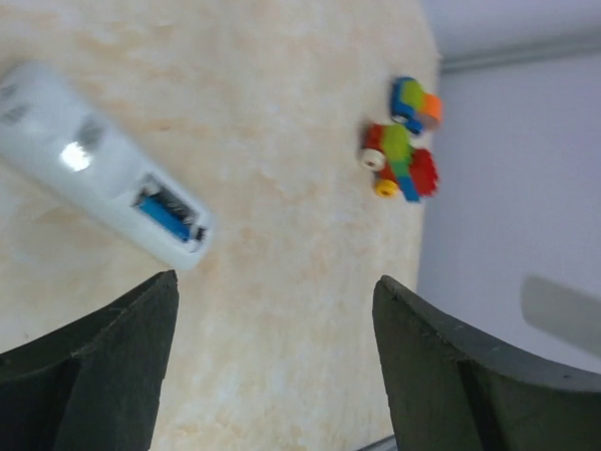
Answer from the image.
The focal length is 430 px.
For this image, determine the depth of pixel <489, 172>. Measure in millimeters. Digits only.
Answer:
843
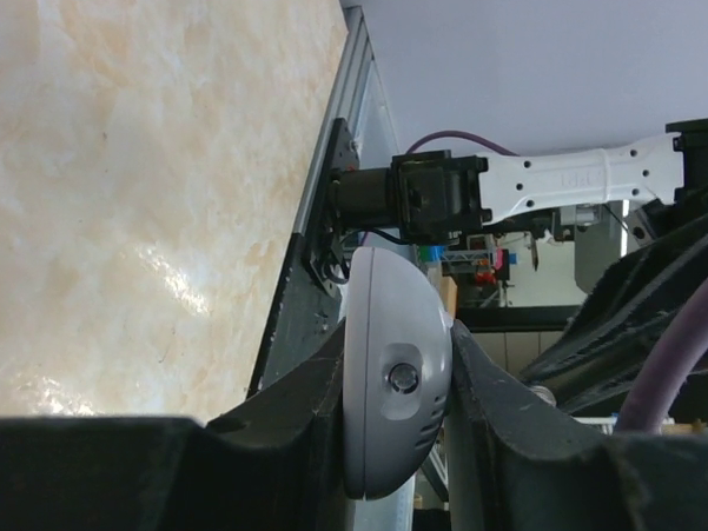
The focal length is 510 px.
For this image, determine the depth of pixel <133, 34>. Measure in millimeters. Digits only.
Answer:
265
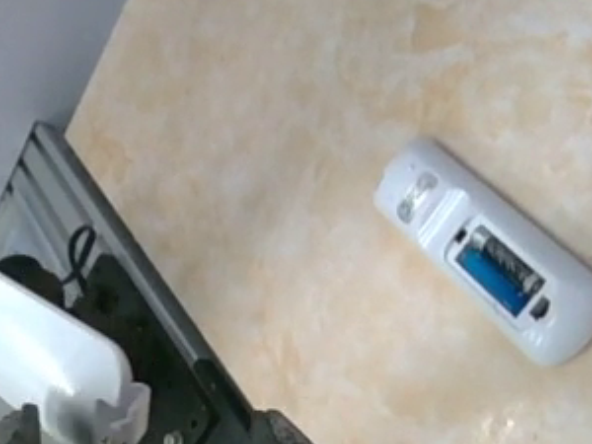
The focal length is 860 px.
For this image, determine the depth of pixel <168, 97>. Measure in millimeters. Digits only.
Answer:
669
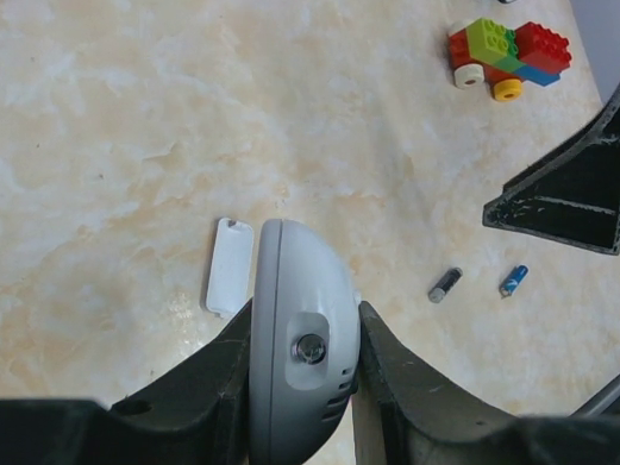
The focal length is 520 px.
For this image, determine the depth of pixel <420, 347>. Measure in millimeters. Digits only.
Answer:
409
